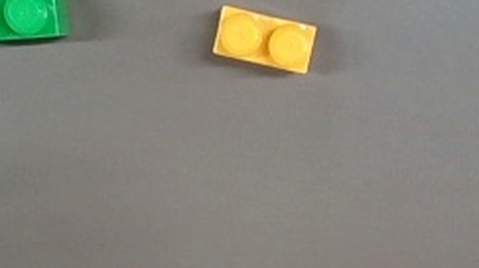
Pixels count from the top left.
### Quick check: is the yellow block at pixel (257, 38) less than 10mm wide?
nope

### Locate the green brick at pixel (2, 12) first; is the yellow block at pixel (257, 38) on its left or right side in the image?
right

